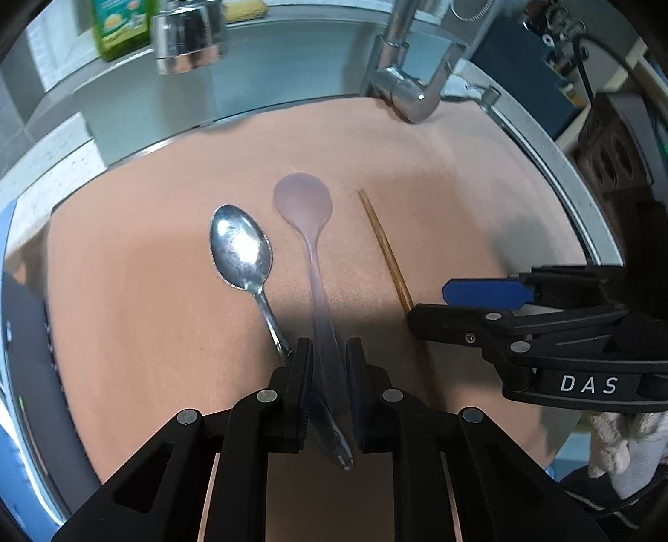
how far the surface at (186,159) from the surface at (445,398)
Give it in inches. Round it. 10 inches
how far the surface at (244,294) from the surface at (365,210)
Give it in inches. Round it. 4 inches
how far the surface at (348,248) from the surface at (304,340)
Give it in inches. Round it. 3 inches
distance camera the surface at (348,248)
Give it in inches. Round it. 6 inches
Find the distance between the surface at (365,210) and the camera. Give it in inches. Round it. 7 inches
Estimate the camera's range to the surface at (517,235). Give it in inches. Round it. 8 inches
Give me the depth of the surface at (186,159). Give it in inches. Round it. 7 inches
